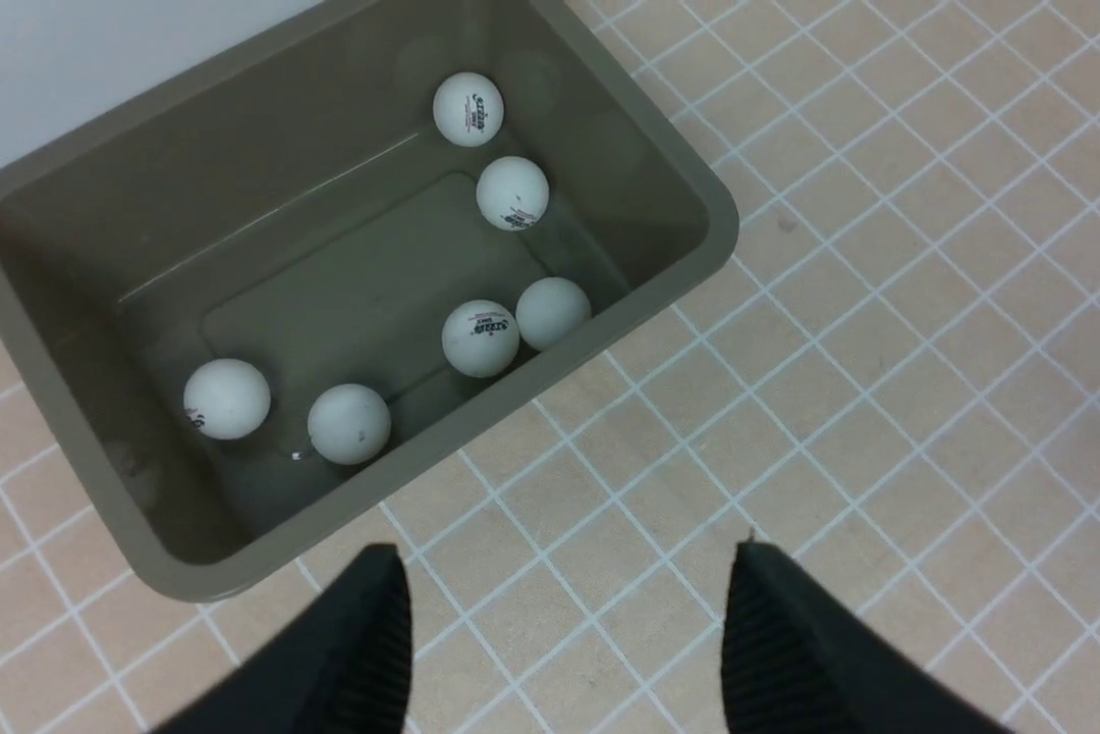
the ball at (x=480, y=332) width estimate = 4 centimetres
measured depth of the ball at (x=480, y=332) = 46 centimetres
